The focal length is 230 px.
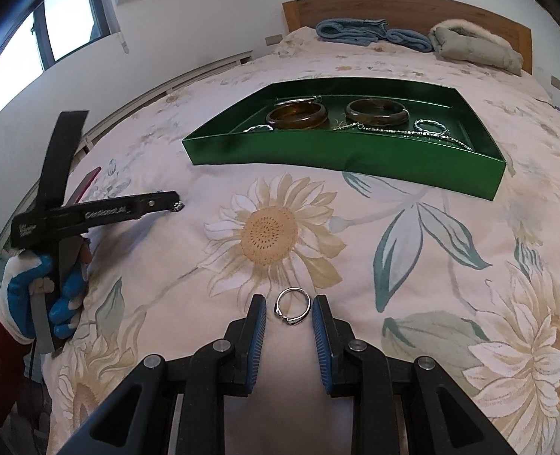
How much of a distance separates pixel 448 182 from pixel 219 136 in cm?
19.5

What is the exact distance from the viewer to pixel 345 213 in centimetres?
13.7

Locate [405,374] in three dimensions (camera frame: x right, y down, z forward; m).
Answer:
(0.043, 0.050, 0.059)

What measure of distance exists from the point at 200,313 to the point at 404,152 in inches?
6.32

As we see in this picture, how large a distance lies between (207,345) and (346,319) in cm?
6.1

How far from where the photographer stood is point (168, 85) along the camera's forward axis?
47.60 inches

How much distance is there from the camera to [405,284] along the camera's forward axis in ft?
0.322

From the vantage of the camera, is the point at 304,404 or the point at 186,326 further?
the point at 186,326

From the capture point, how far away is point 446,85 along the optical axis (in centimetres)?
33.9

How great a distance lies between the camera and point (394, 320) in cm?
8.8

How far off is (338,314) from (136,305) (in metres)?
0.128

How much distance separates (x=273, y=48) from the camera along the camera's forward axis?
62.44 inches

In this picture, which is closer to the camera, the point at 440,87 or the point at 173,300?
the point at 173,300

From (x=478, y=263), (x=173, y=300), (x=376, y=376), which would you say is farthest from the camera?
(x=173, y=300)

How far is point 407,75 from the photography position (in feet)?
1.352

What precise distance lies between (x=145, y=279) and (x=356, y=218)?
14.7cm

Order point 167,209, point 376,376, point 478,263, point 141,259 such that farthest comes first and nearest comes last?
point 167,209
point 141,259
point 478,263
point 376,376

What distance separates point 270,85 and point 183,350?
1.280 ft

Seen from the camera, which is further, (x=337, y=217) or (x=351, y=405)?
(x=337, y=217)

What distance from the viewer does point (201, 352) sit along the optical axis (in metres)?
0.069

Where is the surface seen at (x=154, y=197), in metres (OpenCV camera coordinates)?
(-0.108, -0.027, 0.177)

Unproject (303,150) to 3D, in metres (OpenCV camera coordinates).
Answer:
(0.017, -0.060, 0.173)

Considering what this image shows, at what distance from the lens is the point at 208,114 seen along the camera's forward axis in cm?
41.9
